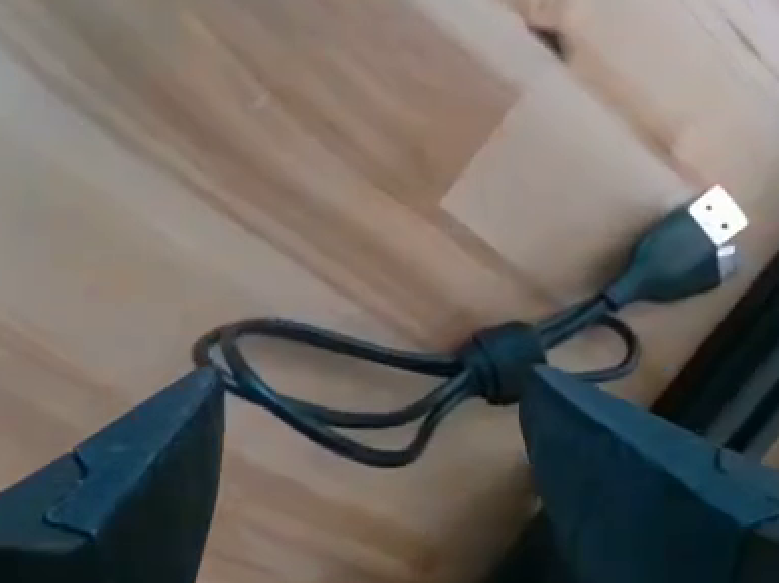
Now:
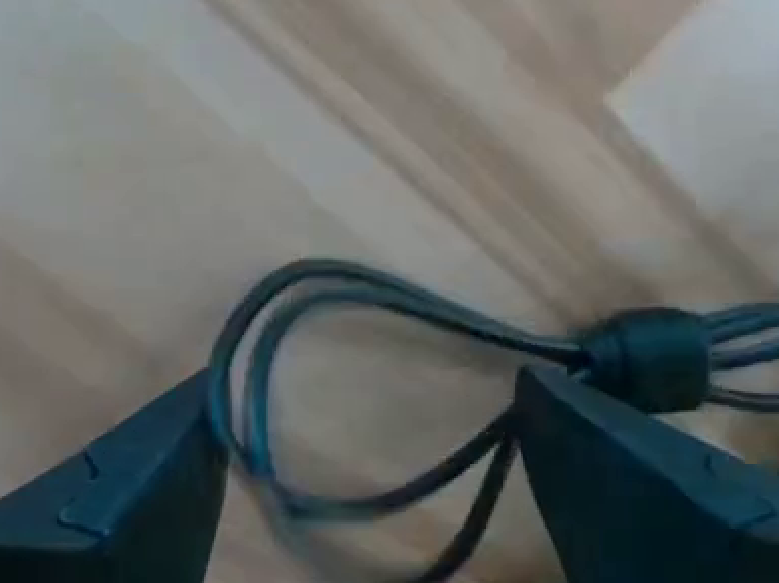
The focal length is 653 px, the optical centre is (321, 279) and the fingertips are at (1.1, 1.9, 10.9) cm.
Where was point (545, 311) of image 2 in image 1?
[418, 347]
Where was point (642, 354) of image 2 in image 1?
[502, 357]
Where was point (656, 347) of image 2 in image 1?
[511, 351]
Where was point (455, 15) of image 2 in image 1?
[327, 158]
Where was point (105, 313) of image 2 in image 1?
[98, 375]
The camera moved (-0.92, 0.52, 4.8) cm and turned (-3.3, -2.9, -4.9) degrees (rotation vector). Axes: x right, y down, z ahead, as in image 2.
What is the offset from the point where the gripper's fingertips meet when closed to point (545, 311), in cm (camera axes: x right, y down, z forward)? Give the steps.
Match in image 1: (418, 347)
Lens distortion: small
Corrected for the turn = (418, 347) rotated by (3.3, 2.9, 4.9) degrees = (447, 319)
Disparity in x = 447 - 545 = -98 px
Pixels from centre = 447 - 321 = 126 px
Depth = (focal length * move right - pixels from centre * move ahead) / disparity = (653 * (-0.92) - 126 * 4.8) / (-98) = (-600.76 - 604.8) / (-98) = -1205.56 / (-98) = 12.3 cm
Right of the camera = (x - centre x) * depth / focal length = (545 - 321) * 12.3 / 653 = 4.2 cm
Down from the camera = (y - centre y) * depth / focal length = (311 - 279) * 12.3 / 653 = 0.6 cm
From the fingertips = (right, down, depth) - fingertips = (4.2, 0.6, 12.3) - (1.1, 1.9, 10.9) = (3.1, -1.3, 1.4) cm
Is that point where the fingertips would close? no
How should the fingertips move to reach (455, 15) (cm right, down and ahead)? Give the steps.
Match in image 1: (327, 158)
Lens distortion: small
Corrected for the turn = (327, 158) rotated by (3.3, 2.9, 4.9) degrees = (372, 121)
Disparity in y = 121 - 15 = 106 px
Pixels from centre = 121 - 279 = -158 px
Depth = (focal length * move down - pixels from centre * move ahead) / disparity = (653 * 0.52 - (-158) * 4.8) / 106 = (339.56 - (-758.4)) / 106 = 1097.96 / 106 = 10.4 cm
Right of the camera = (x - centre x) * depth / focal length = (455 - 321) * 10.4 / 653 = 2.1 cm
Down from the camera = (y - centre y) * depth / focal length = (15 - 279) * 10.4 / 653 = -4.2 cm
From the fingertips = (right, down, depth) - fingertips = (2.1, -4.2, 10.4) - (1.1, 1.9, 10.9) = (1.0, -6.1, -0.5) cm
Is that point where the fingertips would close? no
